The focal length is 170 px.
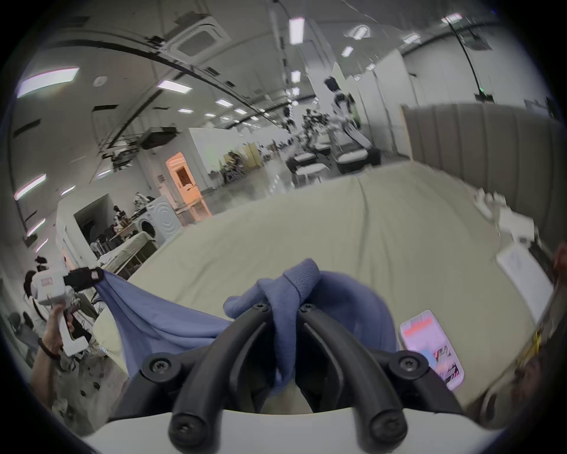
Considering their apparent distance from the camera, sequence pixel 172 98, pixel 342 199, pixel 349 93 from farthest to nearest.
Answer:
pixel 172 98
pixel 349 93
pixel 342 199

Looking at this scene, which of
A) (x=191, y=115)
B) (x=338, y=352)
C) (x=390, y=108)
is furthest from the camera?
(x=191, y=115)

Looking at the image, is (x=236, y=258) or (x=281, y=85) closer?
(x=236, y=258)

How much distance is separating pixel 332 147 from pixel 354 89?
185.2 centimetres

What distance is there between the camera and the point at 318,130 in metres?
4.246

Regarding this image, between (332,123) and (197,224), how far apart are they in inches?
87.23

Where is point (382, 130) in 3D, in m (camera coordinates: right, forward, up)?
(2.096, 2.762, 2.037)

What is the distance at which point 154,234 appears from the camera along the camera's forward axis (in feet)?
7.715

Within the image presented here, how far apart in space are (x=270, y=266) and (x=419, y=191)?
2.078 feet

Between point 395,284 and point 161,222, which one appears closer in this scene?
point 395,284

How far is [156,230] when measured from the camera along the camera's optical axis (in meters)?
2.302

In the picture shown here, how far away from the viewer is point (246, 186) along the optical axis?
201.93 inches

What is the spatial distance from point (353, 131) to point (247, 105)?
6991mm

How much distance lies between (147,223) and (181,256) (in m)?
2.317

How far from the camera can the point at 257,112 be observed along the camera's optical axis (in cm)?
689.1

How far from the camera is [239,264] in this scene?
539 mm

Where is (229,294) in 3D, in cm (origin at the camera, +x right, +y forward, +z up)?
(-14.9, 42.4, -18.5)

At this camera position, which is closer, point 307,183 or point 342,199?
point 342,199

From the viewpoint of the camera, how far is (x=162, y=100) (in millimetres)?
4930

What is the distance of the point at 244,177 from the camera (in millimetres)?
6904

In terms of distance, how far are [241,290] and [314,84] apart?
260.62 inches

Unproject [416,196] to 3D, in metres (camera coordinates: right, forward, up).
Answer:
(0.501, 0.500, 0.114)

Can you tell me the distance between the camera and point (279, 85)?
6.380 metres
